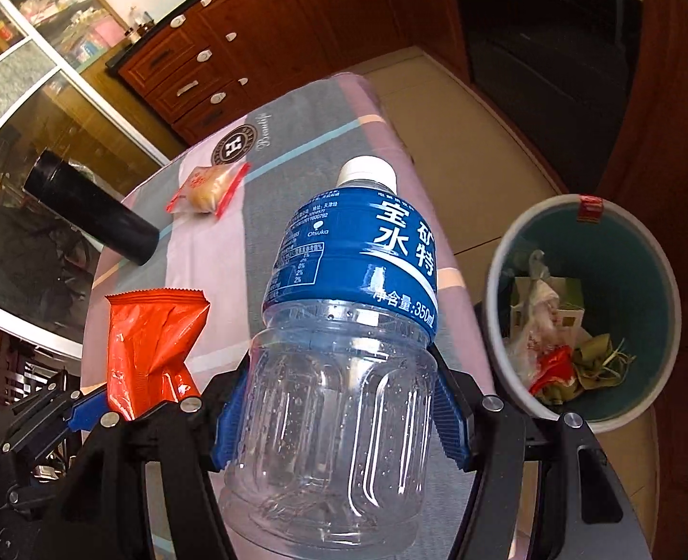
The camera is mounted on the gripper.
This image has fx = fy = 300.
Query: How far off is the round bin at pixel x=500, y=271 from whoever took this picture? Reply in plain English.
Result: Along the camera's viewing axis, the round bin at pixel x=500, y=271 is 24.6 cm out.
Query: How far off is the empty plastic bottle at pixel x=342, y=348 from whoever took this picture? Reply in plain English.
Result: Along the camera's viewing axis, the empty plastic bottle at pixel x=342, y=348 is 7.4 cm out.
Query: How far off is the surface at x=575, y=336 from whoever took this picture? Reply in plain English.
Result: Along the camera's viewing axis, the surface at x=575, y=336 is 27.0 cm out.
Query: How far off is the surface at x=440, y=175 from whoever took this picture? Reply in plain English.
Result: Along the camera's viewing axis, the surface at x=440, y=175 is 80.6 cm out.
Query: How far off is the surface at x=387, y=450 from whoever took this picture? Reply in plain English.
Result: Along the camera's viewing axis, the surface at x=387, y=450 is 6.6 cm out.
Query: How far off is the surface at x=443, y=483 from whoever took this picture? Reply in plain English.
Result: Along the camera's viewing axis, the surface at x=443, y=483 is 14.7 cm out.
